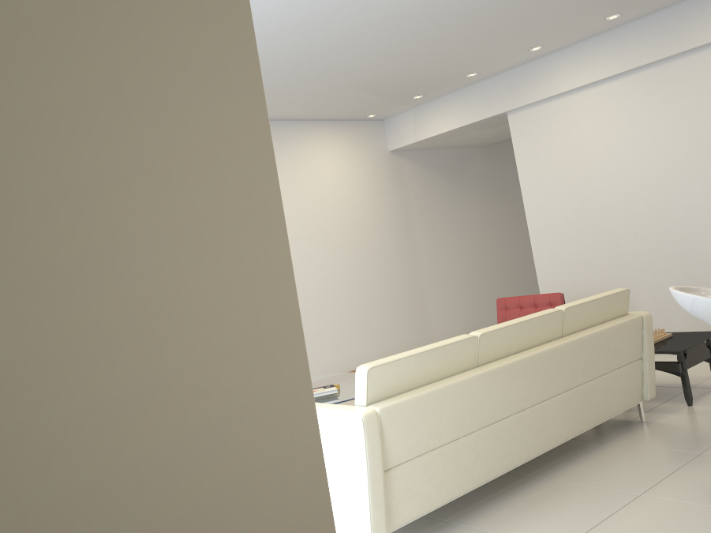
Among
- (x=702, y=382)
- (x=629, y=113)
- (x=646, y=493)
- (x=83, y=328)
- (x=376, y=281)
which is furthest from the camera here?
(x=376, y=281)

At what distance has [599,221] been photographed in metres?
7.15

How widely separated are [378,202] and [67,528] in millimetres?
8284

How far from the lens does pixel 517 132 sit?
7758 mm

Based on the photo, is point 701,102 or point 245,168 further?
point 701,102

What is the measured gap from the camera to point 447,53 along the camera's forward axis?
6.52m

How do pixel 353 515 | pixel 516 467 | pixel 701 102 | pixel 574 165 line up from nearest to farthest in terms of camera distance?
pixel 353 515
pixel 516 467
pixel 701 102
pixel 574 165

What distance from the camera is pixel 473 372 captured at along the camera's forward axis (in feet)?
11.9

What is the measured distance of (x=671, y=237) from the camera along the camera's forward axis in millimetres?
6604

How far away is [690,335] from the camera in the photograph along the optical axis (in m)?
5.36

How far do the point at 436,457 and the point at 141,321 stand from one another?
2.72 m

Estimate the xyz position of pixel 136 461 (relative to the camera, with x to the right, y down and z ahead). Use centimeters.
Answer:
(-28, 25, 93)

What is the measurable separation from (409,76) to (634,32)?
221 cm

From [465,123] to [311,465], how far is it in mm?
7498

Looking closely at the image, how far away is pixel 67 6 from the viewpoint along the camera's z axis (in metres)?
0.92

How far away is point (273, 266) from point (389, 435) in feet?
7.48

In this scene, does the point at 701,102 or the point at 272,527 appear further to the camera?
the point at 701,102

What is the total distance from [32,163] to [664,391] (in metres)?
5.53

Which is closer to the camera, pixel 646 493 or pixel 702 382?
pixel 646 493

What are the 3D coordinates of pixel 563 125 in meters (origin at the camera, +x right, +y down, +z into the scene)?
(2.20, -1.49, 7.30)

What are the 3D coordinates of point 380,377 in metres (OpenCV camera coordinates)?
(0.12, 0.51, 3.28)

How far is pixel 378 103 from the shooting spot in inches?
322

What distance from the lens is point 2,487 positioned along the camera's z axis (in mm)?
831
